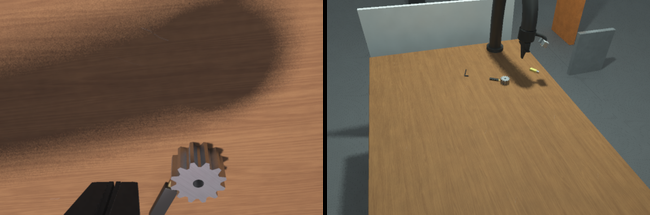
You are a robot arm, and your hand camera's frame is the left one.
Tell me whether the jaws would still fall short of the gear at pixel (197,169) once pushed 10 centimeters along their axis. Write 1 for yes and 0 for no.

0

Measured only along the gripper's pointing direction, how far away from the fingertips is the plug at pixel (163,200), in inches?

Roughly 4.0 inches ahead of the tips.

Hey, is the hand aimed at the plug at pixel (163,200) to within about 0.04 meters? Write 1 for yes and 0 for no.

0

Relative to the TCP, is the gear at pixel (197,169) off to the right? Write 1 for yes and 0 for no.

1

